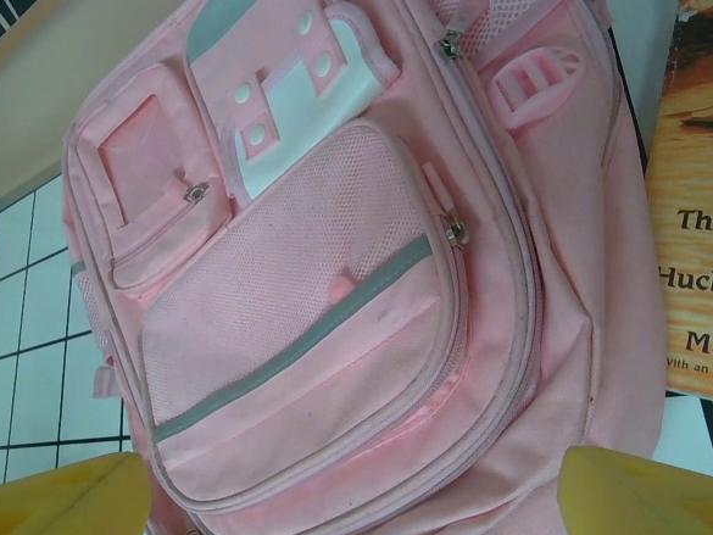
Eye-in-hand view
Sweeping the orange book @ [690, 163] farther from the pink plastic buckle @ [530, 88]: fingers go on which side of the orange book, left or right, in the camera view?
Left.
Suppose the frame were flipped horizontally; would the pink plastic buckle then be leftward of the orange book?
No.
